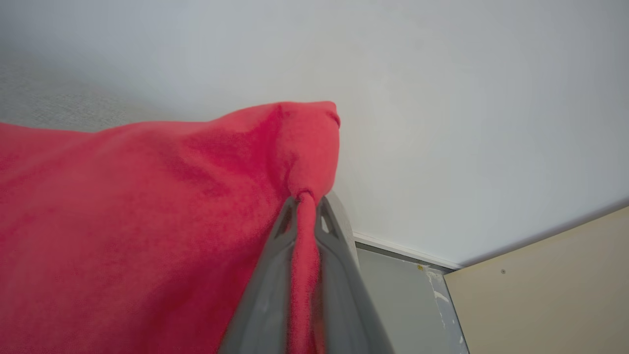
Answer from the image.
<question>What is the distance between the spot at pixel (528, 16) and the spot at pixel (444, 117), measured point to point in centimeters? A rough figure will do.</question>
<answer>15</answer>
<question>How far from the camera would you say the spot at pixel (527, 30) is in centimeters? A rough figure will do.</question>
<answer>30</answer>
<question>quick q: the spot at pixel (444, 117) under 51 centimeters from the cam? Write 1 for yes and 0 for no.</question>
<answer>1</answer>
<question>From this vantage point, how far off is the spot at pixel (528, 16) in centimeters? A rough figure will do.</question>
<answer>29</answer>
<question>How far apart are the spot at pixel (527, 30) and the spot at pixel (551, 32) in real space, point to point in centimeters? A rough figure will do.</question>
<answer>4</answer>
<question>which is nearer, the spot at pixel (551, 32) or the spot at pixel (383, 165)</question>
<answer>spot at pixel (551, 32)</answer>
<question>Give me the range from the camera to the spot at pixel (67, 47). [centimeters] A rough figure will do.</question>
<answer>28</answer>
